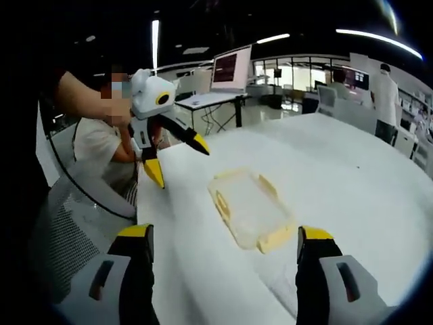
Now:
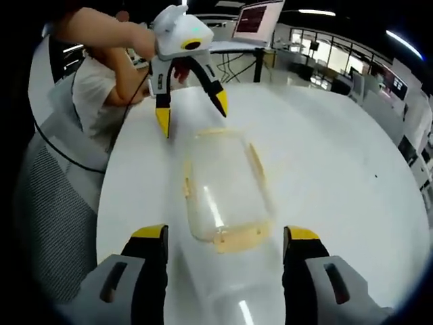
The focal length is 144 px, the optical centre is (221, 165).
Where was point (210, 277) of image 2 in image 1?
[266, 270]
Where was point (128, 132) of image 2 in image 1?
[148, 184]
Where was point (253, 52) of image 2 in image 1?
[232, 100]
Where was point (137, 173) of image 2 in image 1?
[174, 215]
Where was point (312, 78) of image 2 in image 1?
[282, 104]
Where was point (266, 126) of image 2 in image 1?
[263, 159]
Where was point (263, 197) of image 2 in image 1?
[280, 206]
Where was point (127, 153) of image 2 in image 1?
[155, 201]
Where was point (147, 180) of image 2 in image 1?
[186, 218]
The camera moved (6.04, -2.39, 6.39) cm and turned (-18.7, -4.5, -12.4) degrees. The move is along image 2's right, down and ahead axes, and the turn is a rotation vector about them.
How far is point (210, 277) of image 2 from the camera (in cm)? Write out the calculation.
In image 1: (266, 270)
Lens distortion: too large to triangulate
Depth ~ 12.2 cm
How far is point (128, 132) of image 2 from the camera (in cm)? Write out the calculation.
In image 1: (148, 184)
Lens distortion: too large to triangulate
Depth ~ 28.6 cm
